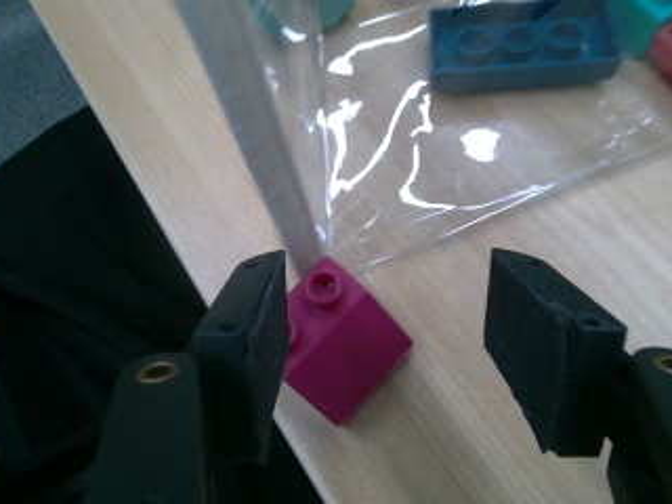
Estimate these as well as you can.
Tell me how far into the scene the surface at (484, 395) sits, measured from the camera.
13.1 centimetres

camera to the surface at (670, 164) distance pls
14.7 centimetres

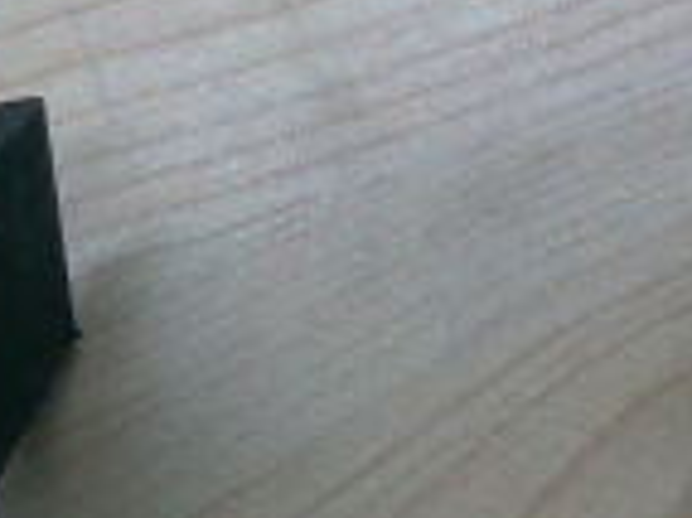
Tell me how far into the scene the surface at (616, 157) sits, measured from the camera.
10.7 centimetres

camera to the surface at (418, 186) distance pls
10.7 centimetres

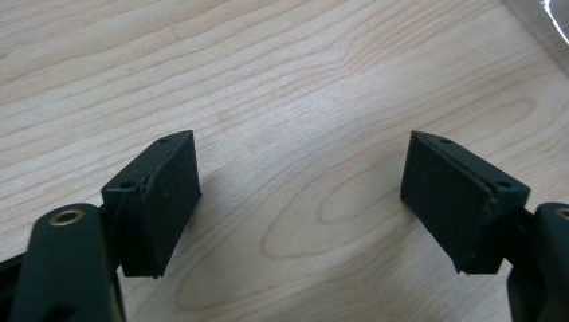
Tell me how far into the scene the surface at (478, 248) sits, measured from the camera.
6.4 centimetres

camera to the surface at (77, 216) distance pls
6.2 centimetres

